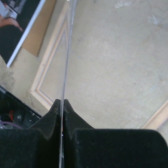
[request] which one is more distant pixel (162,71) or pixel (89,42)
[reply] pixel (89,42)
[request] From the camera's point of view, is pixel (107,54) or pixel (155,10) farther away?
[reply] pixel (107,54)
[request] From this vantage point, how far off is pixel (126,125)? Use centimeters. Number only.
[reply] 37.2
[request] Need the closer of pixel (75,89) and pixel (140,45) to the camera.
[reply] pixel (140,45)
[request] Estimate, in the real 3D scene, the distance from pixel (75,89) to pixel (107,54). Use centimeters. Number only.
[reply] 12.9
